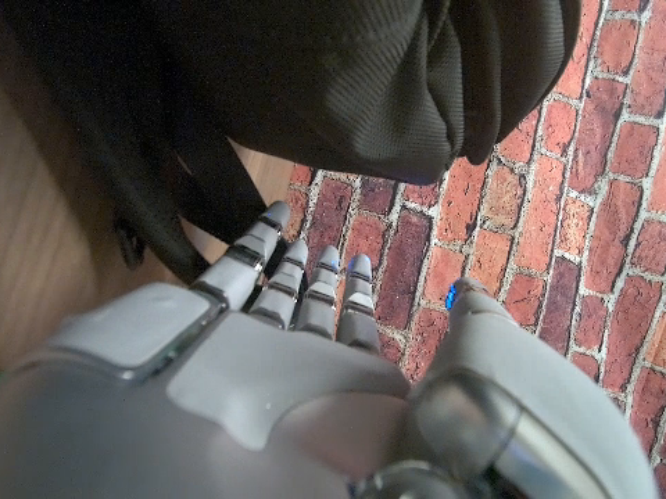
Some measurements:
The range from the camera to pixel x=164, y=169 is 15.4 cm.
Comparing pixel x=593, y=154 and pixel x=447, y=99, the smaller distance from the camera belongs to pixel x=447, y=99.
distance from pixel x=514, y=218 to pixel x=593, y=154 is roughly 18.0 cm
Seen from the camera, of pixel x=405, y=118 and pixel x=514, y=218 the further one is pixel x=514, y=218.
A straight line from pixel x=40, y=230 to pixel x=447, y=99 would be 15.9 cm long.
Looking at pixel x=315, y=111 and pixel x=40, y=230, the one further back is pixel x=40, y=230.
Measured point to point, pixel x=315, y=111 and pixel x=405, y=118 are 3.9 cm apart.
